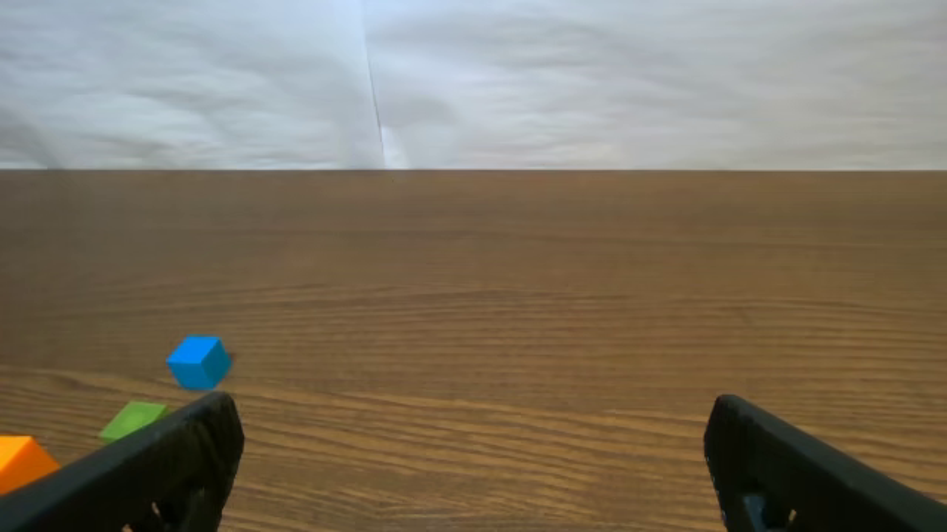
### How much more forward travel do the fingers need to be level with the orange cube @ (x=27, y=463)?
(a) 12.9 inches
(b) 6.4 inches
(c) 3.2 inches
(c) 3.2 inches

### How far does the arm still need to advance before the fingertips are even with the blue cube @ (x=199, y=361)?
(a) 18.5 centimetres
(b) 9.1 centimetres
(a) 18.5 centimetres

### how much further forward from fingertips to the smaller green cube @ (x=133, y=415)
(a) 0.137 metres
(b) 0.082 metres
(a) 0.137 metres

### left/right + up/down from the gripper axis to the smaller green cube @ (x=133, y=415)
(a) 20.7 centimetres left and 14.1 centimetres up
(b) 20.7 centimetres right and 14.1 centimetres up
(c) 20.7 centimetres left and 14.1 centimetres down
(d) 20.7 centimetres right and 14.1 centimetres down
(c) 20.7 centimetres left and 14.1 centimetres down

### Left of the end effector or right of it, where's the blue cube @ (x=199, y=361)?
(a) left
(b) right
(a) left

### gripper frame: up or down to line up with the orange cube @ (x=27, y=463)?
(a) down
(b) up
(a) down

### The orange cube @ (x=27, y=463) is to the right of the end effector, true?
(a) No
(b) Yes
(a) No

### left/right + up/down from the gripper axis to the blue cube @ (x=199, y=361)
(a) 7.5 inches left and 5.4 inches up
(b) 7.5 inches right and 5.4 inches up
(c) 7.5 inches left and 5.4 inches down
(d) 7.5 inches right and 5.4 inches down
(c) 7.5 inches left and 5.4 inches down

